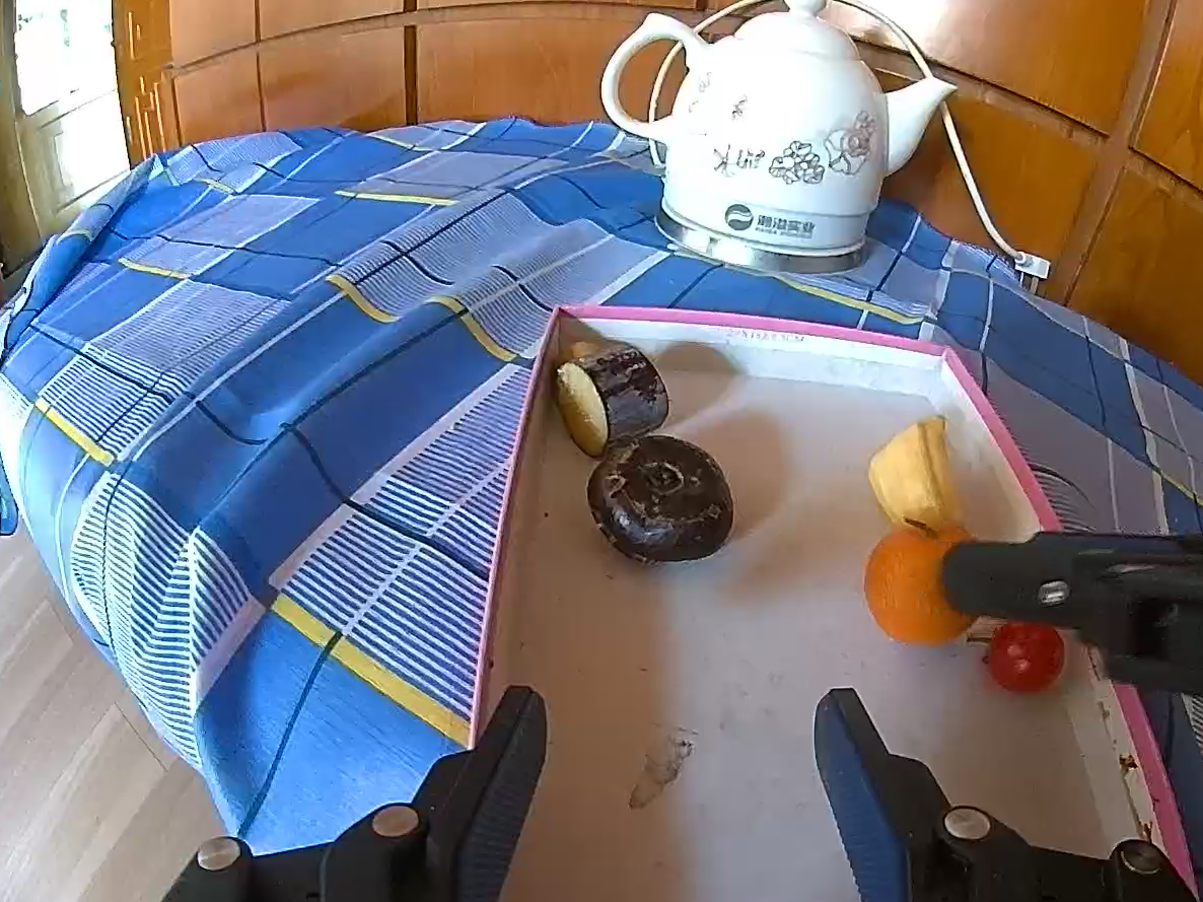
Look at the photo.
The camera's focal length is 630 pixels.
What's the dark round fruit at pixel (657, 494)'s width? 45 mm
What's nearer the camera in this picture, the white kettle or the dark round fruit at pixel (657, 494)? The dark round fruit
